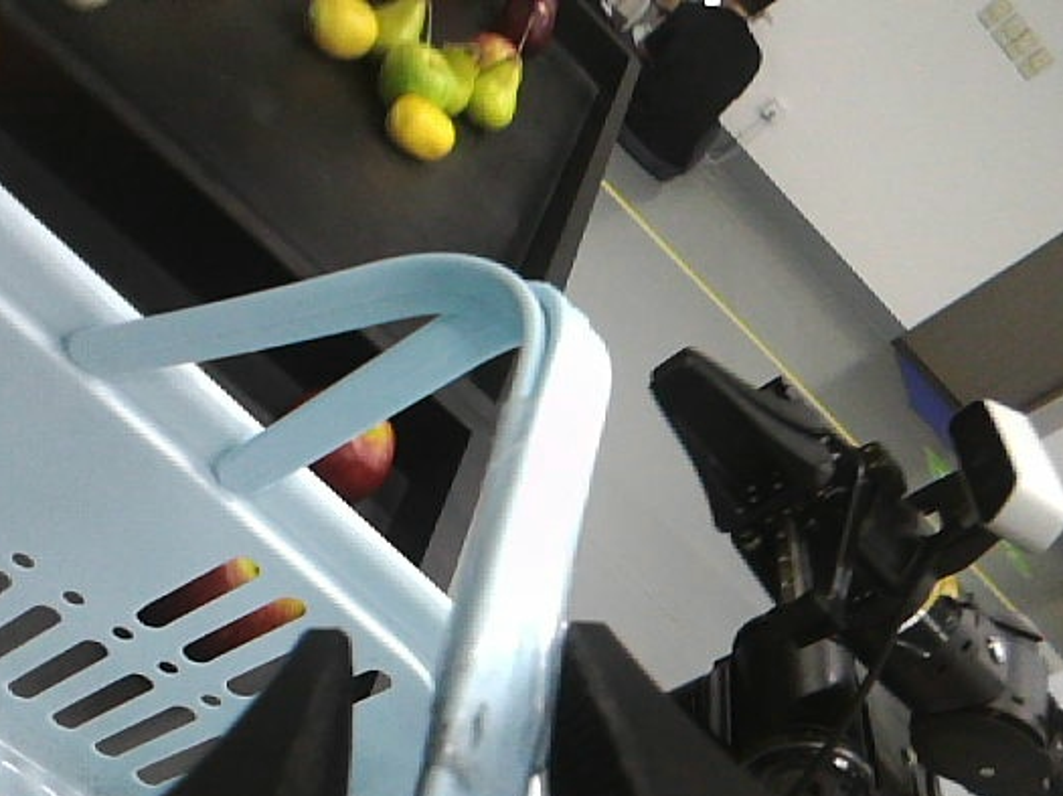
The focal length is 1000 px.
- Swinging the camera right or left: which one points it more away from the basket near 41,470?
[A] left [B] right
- [B]
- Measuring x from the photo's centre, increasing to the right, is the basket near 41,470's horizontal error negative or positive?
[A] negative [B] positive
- [A]
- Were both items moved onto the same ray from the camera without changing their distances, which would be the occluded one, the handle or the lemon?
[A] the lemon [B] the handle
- [A]
